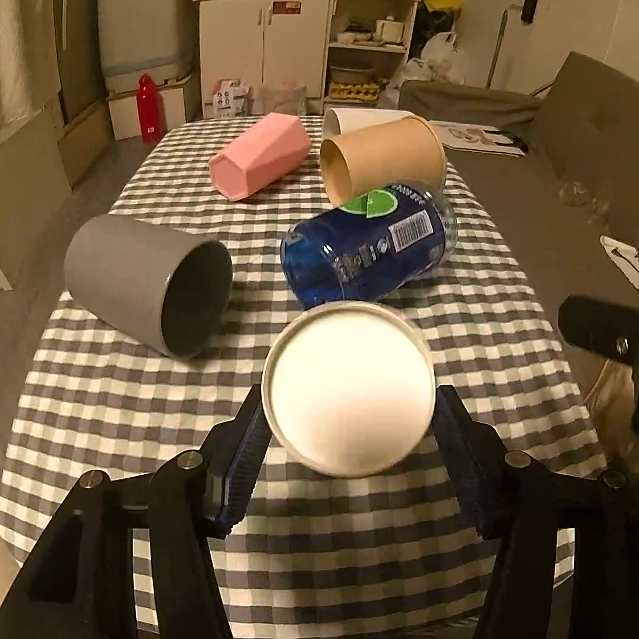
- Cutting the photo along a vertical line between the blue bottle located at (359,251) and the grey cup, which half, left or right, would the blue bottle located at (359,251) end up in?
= right
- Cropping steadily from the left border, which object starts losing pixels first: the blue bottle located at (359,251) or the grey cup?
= the grey cup
